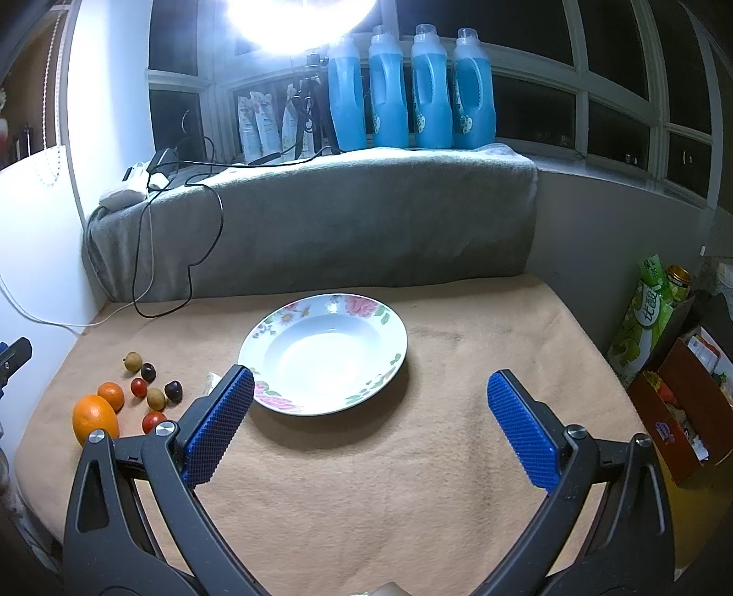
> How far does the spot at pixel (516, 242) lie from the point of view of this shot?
I'd say 371 mm.
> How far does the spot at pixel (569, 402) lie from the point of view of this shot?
I'd say 210 mm.
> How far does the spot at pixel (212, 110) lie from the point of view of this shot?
I'd say 837 mm.
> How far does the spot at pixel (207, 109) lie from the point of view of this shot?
I'd say 826 mm.
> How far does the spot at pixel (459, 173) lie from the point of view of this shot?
I'd say 332 mm.
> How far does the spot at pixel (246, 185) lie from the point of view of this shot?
I'd say 340 mm.
